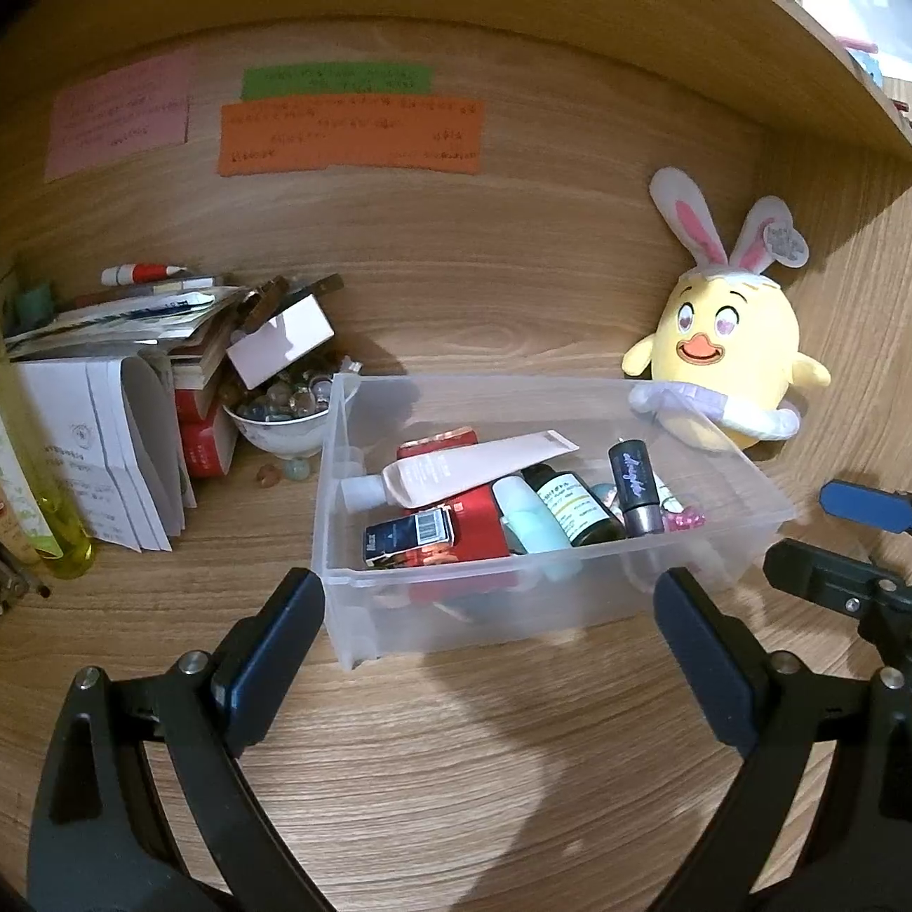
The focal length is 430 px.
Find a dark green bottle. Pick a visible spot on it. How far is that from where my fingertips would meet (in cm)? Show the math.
Where the fingertips would meet: at (487, 565), depth ~ 13.1 cm
Dark green bottle: at (585, 520), depth ~ 23.0 cm
Forward = object depth - fingertip depth = 23.0 - 13.1 = 9.9 cm
Right of the fingertips ~ 5.3 cm
Down from the fingertips ~ 0.3 cm
Distance = sqrt(forward**2 + right**2 + down**2) = sqrt(9.9**2 + 5.3**2 + 0.3**2) = 11.2 cm
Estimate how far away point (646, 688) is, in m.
0.192
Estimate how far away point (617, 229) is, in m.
0.359
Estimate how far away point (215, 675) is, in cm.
6.4
